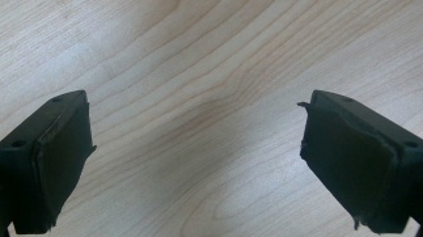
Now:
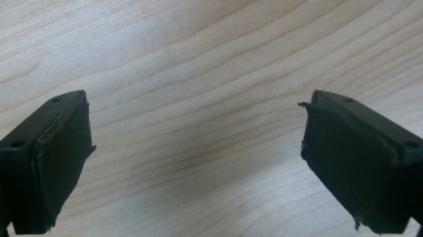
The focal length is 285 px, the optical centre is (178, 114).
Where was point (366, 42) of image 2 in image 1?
[273, 32]
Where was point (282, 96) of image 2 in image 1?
[208, 90]
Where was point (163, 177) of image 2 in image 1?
[117, 177]
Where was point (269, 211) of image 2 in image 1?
[211, 190]
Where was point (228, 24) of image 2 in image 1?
[153, 34]
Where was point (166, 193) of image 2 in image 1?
[123, 190]
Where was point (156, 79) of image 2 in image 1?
[98, 93]
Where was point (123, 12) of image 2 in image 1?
[60, 38]
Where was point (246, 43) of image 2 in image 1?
[171, 49]
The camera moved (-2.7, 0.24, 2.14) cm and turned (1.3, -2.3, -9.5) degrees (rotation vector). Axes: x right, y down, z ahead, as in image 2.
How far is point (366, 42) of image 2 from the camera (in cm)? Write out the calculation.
Same point in image 1: (273, 32)
Lens distortion: small
With the camera's turn undone = (273, 32) rotated by (-1.3, 2.3, 9.5) degrees = (297, 56)
Shift in x = 297 - 366 = -69 px
Pixels from centre = 297 - 178 = 119 px
Depth = (focal length * move right - pixels from centre * move ahead) / shift = (285 * (-2.7) - 119 * 2.14) / (-69) = (-769.5 - 254.66) / (-69) = -1024.16 / (-69) = 14.8 cm
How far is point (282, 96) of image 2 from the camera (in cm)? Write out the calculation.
Same point in image 1: (208, 90)
Lens distortion: small
With the camera's turn undone = (208, 90) rotated by (-1.3, 2.3, 9.5) degrees = (223, 103)
Shift in x = 223 - 282 = -59 px
Pixels from centre = 223 - 178 = 45 px
Depth = (focal length * move right - pixels from centre * move ahead) / shift = (285 * (-2.7) - 45 * 2.14) / (-59) = (-769.5 - 96.3) / (-59) = -865.8 / (-59) = 14.7 cm
